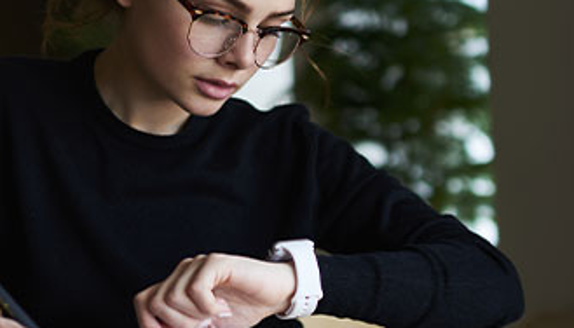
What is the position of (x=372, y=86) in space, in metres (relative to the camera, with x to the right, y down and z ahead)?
(0.29, -0.26, 3.95)

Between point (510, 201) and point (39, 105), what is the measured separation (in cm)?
178

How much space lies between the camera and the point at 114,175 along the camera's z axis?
53.7 inches

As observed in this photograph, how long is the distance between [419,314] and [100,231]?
1.27ft

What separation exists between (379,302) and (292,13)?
14.1 inches

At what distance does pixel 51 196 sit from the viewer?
1357 millimetres

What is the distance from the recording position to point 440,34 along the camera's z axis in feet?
12.9

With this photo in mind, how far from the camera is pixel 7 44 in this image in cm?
897

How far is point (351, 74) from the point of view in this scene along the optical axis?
12.9 feet

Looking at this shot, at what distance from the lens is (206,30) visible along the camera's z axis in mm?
1270

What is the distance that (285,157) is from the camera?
1.46 m

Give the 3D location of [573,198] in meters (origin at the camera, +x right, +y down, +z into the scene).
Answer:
(0.66, 0.08, 2.70)

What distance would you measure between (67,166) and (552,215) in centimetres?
168

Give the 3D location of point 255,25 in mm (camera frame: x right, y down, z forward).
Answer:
(-35, -153, 1272)

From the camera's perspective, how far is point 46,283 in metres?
1.32

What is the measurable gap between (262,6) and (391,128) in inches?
108

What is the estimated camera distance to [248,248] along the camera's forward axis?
4.58ft
